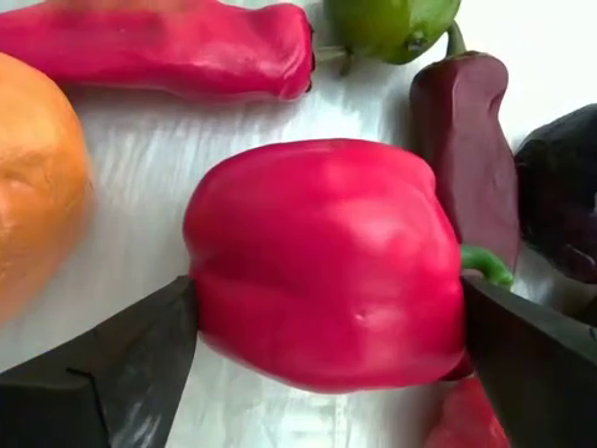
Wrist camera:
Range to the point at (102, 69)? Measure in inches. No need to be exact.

5 in

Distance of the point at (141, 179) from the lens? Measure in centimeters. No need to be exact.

15 cm

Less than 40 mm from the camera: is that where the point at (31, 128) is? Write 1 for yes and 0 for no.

0

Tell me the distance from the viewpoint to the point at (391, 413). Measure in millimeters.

163 mm

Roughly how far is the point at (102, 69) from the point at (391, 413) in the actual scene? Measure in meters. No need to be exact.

0.16 m

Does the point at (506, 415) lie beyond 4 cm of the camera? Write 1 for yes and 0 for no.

1

